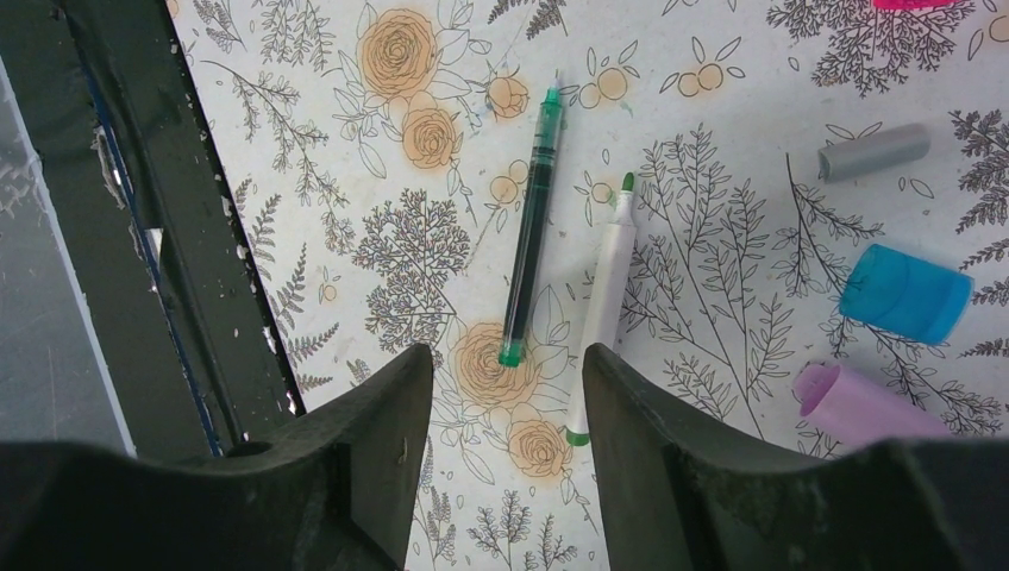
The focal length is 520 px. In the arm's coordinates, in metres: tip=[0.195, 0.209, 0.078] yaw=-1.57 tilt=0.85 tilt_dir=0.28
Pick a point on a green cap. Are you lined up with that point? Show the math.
Green cap: at (509, 357)
Spot straight below the gripper: (561, 321)
Gap right in the image ≈ -0.021 m
Gap up in the image ≈ -0.015 m
Image right, in the arm's axes = (cos(yaw), sin(yaw)) = (cos(-1.57), sin(-1.57)) = (0.001, -1.000)
Image up, in the arm's axes = (-sin(yaw), cos(yaw)) = (1.000, 0.001)
Move = gap right × image right + gap up × image up = -0.021 × (0.001, -1.000) + (-0.015) × (1.000, 0.001) = (-0.015, 0.021) m
Goal = tip + move = (0.195, 0.209) + (-0.015, 0.021) = (0.180, 0.230) m
Distance to move = √((-0.015)² + 0.021²) = 0.026 m
Lined up (within 0.02 m)? 0.026 ≥ 0.02, so no
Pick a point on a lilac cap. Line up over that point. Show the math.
Lilac cap: at (863, 415)
Spot straight below the gripper: (561, 321)
Gap right in the image ≈ 0.108 m
Gap up in the image ≈ -0.027 m
Image right, in the arm's axes = (cos(yaw), sin(yaw)) = (cos(-1.57), sin(-1.57)) = (0.001, -1.000)
Image up, in the arm's axes = (-sin(yaw), cos(yaw)) = (1.000, 0.001)
Move = gap right × image right + gap up × image up = 0.108 × (0.001, -1.000) + (-0.027) × (1.000, 0.001) = (-0.027, -0.108) m
Goal = tip + move = (0.195, 0.209) + (-0.027, -0.108) = (0.168, 0.101) m
Distance to move = √((-0.027)² + (-0.108)²) = 0.111 m
Lined up before moving (within 0.02 m)? 0.111 ≥ 0.02, so no
